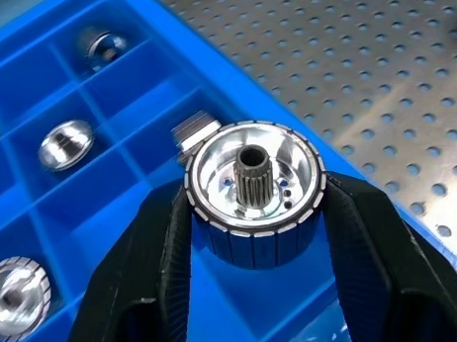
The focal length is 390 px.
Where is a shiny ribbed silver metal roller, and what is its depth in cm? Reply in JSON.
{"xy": [254, 180], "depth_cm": 9.4}
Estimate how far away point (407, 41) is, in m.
0.27
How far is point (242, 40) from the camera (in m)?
0.31
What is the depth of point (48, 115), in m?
0.23
